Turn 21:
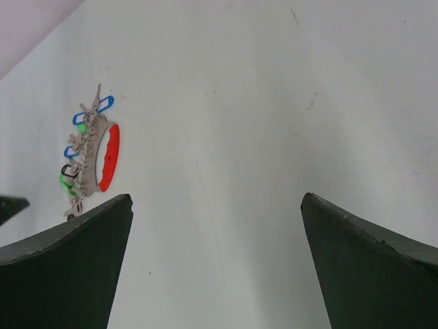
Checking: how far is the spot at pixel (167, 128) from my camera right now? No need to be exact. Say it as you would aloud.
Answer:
Four hundred forty-five millimetres.
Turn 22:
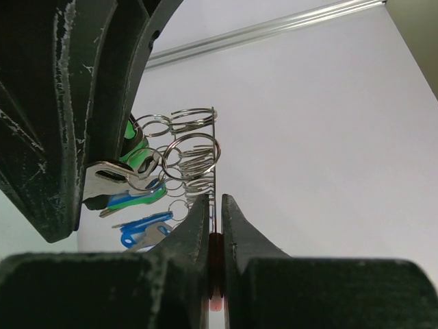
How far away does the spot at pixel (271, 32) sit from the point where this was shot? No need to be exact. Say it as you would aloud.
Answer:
Eight hundred twelve millimetres.
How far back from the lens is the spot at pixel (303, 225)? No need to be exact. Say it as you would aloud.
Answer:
Six hundred fifty-nine millimetres.
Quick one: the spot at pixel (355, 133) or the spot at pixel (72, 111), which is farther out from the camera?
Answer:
The spot at pixel (355, 133).
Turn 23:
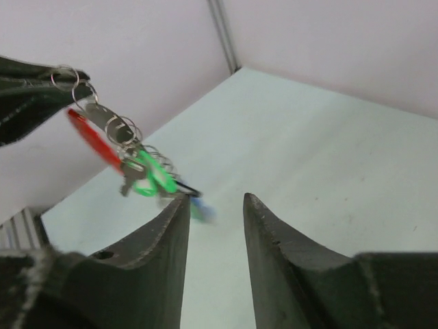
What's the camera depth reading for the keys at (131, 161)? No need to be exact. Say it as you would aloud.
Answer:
Two hundred thirty-three millimetres.
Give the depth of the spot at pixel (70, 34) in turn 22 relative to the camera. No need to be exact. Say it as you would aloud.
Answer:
Eighty-three millimetres.
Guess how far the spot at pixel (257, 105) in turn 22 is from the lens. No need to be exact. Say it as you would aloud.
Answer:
Seven hundred fifty-seven millimetres.
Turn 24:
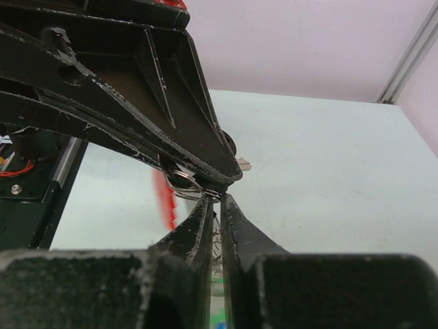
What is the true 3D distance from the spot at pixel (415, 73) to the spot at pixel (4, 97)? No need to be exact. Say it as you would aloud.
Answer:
Eight hundred twenty-nine millimetres.
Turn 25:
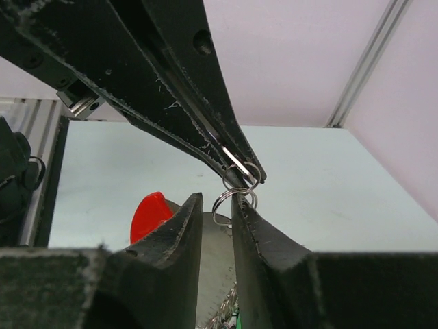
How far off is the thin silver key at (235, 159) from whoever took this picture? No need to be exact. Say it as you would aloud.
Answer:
One hundred thirty-five millimetres.
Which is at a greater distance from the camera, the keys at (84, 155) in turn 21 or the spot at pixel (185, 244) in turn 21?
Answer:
The keys at (84, 155) in turn 21.
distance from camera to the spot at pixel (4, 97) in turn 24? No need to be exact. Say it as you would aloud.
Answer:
One hundred fourteen millimetres.
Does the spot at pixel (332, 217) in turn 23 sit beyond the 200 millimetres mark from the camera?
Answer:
Yep.
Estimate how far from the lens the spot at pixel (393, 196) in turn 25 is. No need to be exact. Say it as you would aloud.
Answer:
Six hundred thirty millimetres.
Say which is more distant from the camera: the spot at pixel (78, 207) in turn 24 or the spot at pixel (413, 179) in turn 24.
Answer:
The spot at pixel (413, 179) in turn 24.
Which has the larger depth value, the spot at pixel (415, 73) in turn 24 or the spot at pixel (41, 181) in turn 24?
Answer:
The spot at pixel (415, 73) in turn 24.
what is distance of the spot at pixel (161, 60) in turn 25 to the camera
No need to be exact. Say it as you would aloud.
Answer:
One hundred two millimetres.
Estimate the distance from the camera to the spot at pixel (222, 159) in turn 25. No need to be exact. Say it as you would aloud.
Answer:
One hundred thirty-two millimetres.
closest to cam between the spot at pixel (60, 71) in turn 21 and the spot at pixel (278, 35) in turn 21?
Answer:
The spot at pixel (278, 35) in turn 21.
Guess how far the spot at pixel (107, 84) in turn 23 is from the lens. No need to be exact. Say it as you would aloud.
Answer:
Seven hundred sixty millimetres.
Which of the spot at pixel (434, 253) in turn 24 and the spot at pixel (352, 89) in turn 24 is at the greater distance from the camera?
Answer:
The spot at pixel (352, 89) in turn 24.
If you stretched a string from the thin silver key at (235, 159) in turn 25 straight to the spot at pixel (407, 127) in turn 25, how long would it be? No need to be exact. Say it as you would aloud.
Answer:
Six hundred seventy-eight millimetres.
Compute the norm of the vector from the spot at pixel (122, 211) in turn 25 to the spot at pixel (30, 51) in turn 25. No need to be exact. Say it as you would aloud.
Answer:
Three hundred ninety-one millimetres.
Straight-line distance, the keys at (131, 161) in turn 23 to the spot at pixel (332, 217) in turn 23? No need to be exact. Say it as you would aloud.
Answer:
Three hundred sixty-two millimetres.
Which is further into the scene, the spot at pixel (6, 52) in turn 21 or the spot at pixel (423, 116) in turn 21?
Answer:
The spot at pixel (6, 52) in turn 21.
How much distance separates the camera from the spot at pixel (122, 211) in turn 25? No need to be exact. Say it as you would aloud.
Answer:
Four hundred fifty-seven millimetres.
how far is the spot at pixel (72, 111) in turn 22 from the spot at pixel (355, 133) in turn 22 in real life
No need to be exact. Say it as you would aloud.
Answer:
Seven hundred eleven millimetres.
